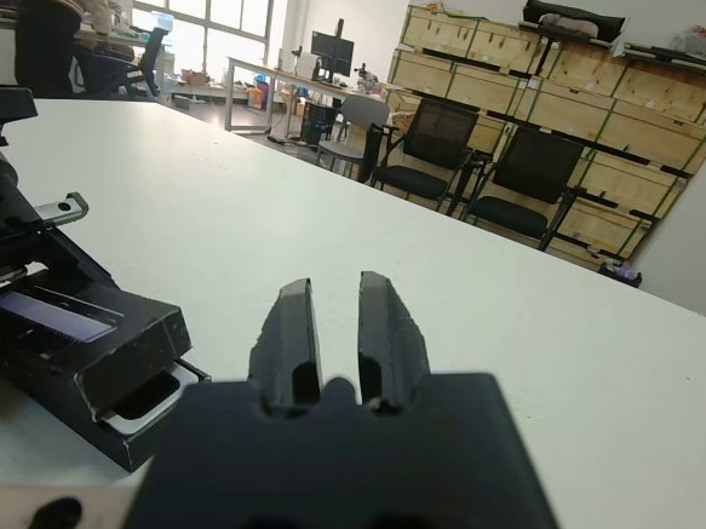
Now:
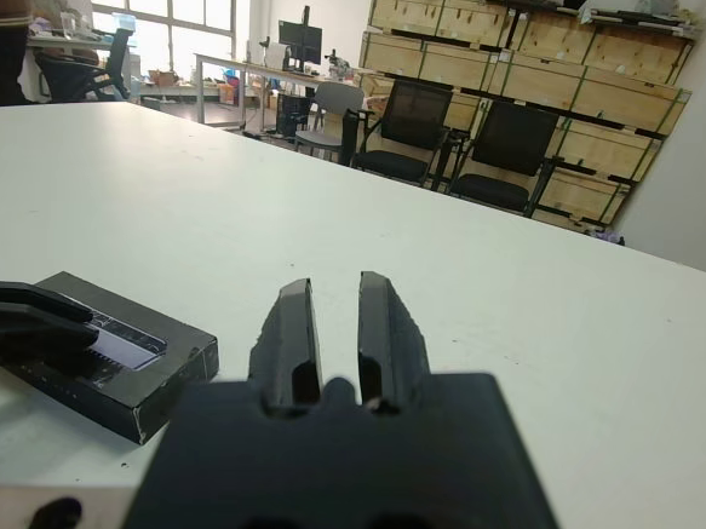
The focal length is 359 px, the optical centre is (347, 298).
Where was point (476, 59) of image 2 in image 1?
[505, 84]
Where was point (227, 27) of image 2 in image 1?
[261, 33]
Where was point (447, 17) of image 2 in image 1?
[479, 40]
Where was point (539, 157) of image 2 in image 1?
[561, 186]
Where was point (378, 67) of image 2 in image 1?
[406, 84]
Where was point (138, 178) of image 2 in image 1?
[159, 183]
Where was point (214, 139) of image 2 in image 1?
[238, 148]
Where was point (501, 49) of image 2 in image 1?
[531, 75]
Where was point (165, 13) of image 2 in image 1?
[202, 16]
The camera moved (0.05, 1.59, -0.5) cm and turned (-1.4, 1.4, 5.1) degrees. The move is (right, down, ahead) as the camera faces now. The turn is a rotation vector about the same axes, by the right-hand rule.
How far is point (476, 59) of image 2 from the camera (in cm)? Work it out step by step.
Same point in image 1: (505, 84)
Lens distortion: small
With the camera's turn undone = (505, 84) rotated by (1.4, -1.4, -5.1) degrees = (477, 61)
Shift in y = 61 − 59 = 2 px, too small to triangulate
Depth by eye ≈ 233.5 cm
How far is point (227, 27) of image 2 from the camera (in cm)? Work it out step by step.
Same point in image 1: (261, 33)
Lens distortion: small
With the camera's turn undone = (261, 33) rotated by (1.4, -1.4, -5.1) degrees = (226, 27)
Shift in x = 226 − 227 = -1 px, too small to triangulate
Depth by eye ≈ 385.9 cm
